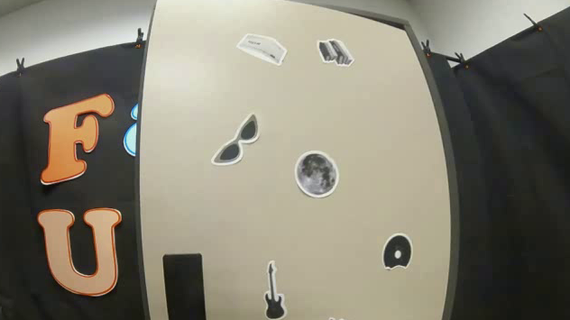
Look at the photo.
> How far does the closed door at 286,235 sit from pixel 363,221? Answer in cm. Answer in a sentence.
The 3D distance between pixel 363,221 and the closed door at 286,235 comes to 8.7 cm.
> Which is farther away in this picture, pixel 78,303 or pixel 253,145? Answer in a sentence.
Seen from the camera, of pixel 78,303 and pixel 253,145 the further one is pixel 78,303.
> How far is the closed door at 286,235 from where the picture was taken? Answer in cm. Answer in a sentence.
The closed door at 286,235 is at a depth of 27.8 cm.
> From this vantage point, how far off is pixel 418,104? Answer in cm. Answer in a sentence.
Pixel 418,104 has a depth from the camera of 36.1 cm.
> Work out which of pixel 41,281 and pixel 205,188 is closer to the camera. Answer in a sentence.
Of pixel 205,188 and pixel 41,281, the one nearer the lens is pixel 205,188.
> Say the depth of pixel 448,245. Answer in cm. Answer in a sentence.
The range from the camera to pixel 448,245 is 31.8 cm.
> For this image, determine the depth of pixel 363,221. Answer in cm. Answer in a sentence.
Relative to the camera, pixel 363,221 sits at a depth of 30.1 cm.
